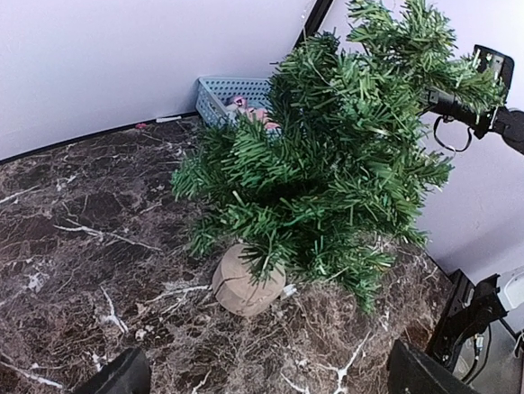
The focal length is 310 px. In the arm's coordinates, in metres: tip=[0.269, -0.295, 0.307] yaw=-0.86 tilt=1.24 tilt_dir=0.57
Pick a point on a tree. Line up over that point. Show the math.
Tree: at (347, 174)
Where the gripper would land: below the picture
Error right in the picture ≈ 0.066 m
Error up in the picture ≈ 0.140 m
Picture right, in the arm's axes = (cos(yaw), sin(yaw)) = (cos(-0.86), sin(-0.86)) = (0.652, -0.758)
Picture up, in the arm's axes = (-sin(yaw), cos(yaw)) = (0.758, 0.652)
Move = error right × picture right + error up × picture up = 0.066 × (0.652, -0.758) + 0.140 × (0.758, 0.652) = (0.149, 0.041) m
Goal = tip + move = (0.269, -0.295) + (0.149, 0.041) = (0.418, -0.254) m
Distance to move = √(0.149² + 0.041²) = 0.155 m
Lined up already (within 0.02 m)? 0.155 ≥ 0.02, so no
